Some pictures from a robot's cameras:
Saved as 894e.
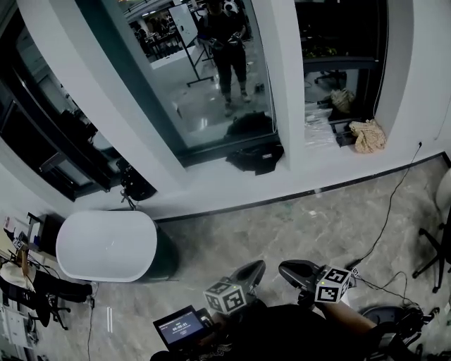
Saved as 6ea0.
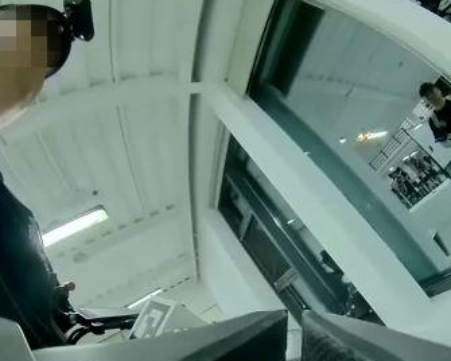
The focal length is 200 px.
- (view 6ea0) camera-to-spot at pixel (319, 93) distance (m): 2.6
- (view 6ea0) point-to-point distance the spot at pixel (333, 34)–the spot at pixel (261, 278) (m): 3.0
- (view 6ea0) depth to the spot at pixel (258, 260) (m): 2.3
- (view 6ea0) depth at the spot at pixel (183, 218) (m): 3.0
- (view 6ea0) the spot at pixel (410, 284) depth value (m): 0.6
